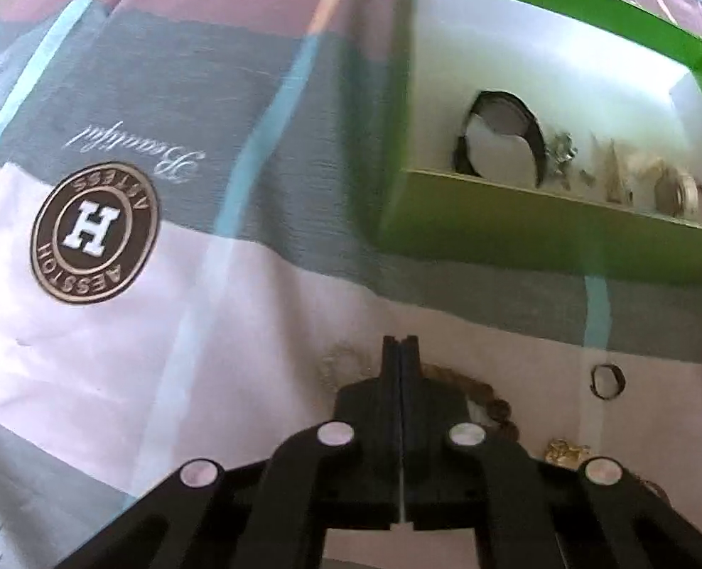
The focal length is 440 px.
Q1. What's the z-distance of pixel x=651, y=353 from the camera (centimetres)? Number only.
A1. 21.2

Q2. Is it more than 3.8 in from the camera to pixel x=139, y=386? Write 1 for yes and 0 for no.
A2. 1

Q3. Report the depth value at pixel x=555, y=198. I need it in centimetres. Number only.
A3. 15.4

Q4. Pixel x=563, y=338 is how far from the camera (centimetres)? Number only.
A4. 21.1

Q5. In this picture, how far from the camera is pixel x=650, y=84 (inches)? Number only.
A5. 11.6

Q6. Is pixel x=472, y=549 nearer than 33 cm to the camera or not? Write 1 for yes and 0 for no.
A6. 1

